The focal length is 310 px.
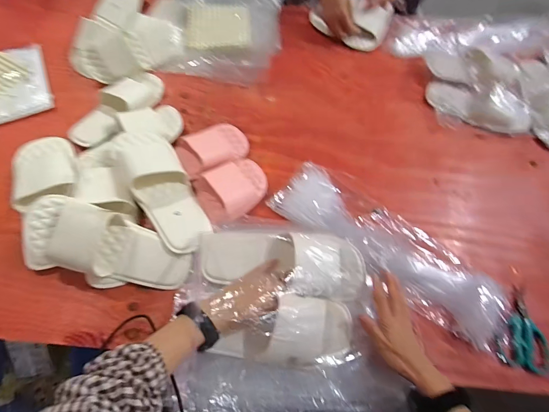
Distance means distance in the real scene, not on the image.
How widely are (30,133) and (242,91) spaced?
18.70 inches

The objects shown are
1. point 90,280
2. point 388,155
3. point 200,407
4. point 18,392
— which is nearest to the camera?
point 200,407

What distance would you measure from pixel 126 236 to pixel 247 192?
232 millimetres

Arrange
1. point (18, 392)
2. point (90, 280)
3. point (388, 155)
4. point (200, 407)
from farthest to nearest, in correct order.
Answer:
point (18, 392) > point (388, 155) > point (90, 280) > point (200, 407)

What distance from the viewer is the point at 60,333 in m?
0.504

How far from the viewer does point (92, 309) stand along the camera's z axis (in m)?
0.527

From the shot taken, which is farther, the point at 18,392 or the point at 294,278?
the point at 18,392

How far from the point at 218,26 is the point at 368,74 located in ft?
1.341

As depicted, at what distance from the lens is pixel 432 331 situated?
0.548m

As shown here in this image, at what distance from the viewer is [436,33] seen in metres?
0.820

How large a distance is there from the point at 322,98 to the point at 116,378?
2.212ft

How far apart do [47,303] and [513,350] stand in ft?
2.628

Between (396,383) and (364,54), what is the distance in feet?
2.481

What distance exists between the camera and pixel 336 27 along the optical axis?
2.636 feet

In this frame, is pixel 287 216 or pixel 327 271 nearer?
pixel 327 271

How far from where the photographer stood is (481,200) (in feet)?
2.249

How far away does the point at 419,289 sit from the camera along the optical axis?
57.4 cm

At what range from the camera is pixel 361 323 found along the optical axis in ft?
1.670

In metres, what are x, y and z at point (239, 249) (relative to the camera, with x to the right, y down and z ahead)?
(-0.063, 0.079, 0.556)

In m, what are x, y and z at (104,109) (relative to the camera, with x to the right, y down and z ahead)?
(-0.377, -0.214, 0.680)

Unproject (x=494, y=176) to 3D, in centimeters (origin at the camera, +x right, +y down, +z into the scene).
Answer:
(47.4, -6.4, 69.0)

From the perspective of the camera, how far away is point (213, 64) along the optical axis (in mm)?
742

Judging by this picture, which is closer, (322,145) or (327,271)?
(327,271)
